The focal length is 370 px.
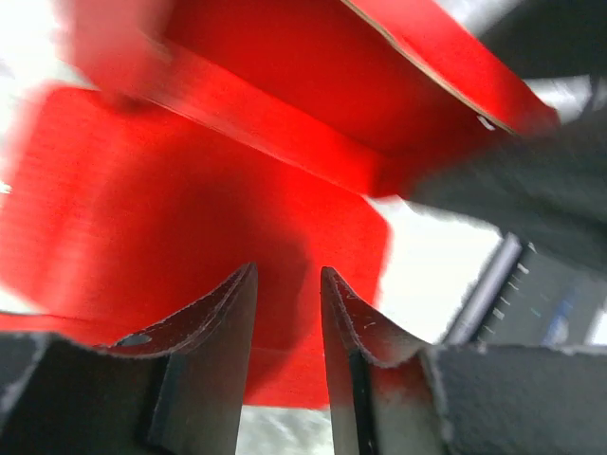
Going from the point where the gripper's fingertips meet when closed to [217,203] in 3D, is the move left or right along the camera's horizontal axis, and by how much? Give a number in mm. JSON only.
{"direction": "left", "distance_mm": 28}

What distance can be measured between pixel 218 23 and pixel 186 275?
89 millimetres

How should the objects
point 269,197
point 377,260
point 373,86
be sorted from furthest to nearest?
point 377,260 > point 269,197 > point 373,86

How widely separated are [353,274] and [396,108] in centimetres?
8.2

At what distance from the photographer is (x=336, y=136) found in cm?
17.2

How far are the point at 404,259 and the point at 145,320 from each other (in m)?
0.133

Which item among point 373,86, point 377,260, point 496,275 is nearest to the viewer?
point 373,86

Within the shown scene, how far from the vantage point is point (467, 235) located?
231 millimetres

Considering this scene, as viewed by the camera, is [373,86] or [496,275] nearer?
[373,86]

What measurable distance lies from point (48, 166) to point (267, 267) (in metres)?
0.087

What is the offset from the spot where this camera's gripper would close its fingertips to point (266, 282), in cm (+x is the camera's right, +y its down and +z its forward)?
(-0.9, 0.5, 1.0)

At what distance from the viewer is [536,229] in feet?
0.394

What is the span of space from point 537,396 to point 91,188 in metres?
0.135

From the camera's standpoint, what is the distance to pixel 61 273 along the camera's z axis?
12.2 cm

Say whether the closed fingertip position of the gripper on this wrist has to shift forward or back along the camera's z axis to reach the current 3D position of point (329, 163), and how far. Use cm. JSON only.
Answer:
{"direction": "forward", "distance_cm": 2.3}

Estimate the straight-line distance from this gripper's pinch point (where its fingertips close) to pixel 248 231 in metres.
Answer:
0.024

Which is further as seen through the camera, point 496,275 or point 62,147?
point 496,275

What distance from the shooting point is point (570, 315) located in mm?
299

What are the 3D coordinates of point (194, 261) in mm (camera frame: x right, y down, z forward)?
(-42, 12, 144)

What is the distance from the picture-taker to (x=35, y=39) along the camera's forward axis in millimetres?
118

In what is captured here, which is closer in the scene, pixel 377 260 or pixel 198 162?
pixel 198 162

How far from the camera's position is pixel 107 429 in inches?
1.83

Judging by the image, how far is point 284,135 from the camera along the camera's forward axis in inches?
6.34

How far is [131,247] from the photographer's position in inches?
5.21

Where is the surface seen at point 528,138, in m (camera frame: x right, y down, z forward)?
(0.062, -0.025, 0.101)

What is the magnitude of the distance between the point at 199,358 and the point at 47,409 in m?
0.038

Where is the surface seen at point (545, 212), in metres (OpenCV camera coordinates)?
(0.074, -0.005, 0.111)
